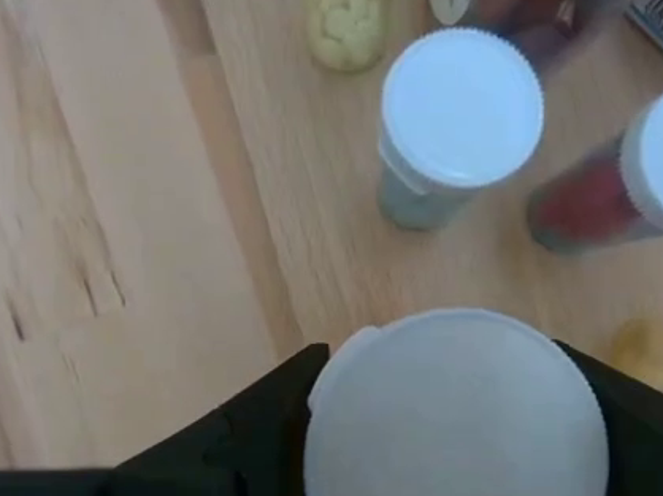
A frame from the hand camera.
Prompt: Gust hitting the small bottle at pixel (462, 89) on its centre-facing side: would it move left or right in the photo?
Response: Right

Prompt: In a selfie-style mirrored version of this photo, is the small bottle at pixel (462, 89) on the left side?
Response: Yes

